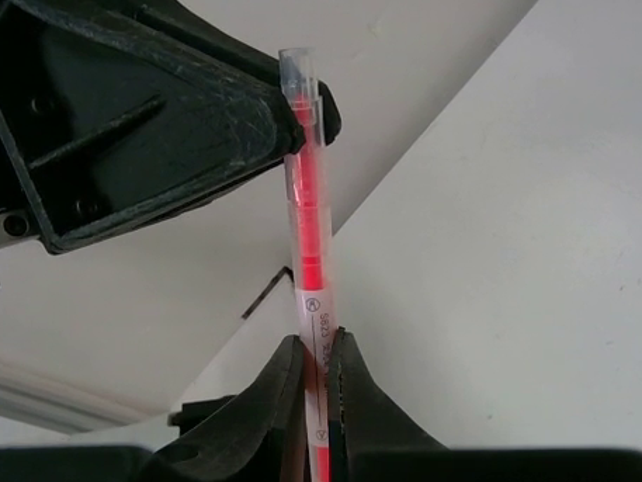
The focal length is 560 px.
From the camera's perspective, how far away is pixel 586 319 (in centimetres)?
37.4

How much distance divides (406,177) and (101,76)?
49.8 centimetres

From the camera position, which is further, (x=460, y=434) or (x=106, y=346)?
(x=106, y=346)

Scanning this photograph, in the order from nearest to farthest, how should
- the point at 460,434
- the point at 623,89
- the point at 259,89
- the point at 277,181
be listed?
the point at 259,89
the point at 460,434
the point at 623,89
the point at 277,181

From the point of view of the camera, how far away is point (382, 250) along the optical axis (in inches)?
23.45

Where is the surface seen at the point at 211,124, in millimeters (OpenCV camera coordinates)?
(-26, -27, 133)

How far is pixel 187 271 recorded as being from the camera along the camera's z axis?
2.265 ft

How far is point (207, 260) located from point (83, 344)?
195mm

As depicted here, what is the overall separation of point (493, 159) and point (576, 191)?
0.11 metres

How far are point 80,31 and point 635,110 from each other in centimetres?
41.8

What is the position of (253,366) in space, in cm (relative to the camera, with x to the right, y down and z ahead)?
(-8.3, 15.5, 68.4)

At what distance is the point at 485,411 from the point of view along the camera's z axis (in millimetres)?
401

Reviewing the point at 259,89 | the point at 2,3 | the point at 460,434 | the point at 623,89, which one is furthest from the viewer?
the point at 623,89

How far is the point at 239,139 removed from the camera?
130 millimetres

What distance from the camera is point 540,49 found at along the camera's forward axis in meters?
0.55

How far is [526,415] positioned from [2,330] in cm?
60.3

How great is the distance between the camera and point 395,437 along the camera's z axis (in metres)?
0.08

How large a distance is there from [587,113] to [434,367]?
9.80 inches

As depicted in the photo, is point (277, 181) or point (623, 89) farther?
point (277, 181)

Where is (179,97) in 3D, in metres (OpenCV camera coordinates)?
(-0.034, -0.034, 0.137)

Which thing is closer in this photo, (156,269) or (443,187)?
(443,187)

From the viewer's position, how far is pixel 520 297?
0.43 metres

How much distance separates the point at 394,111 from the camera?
65.3 cm
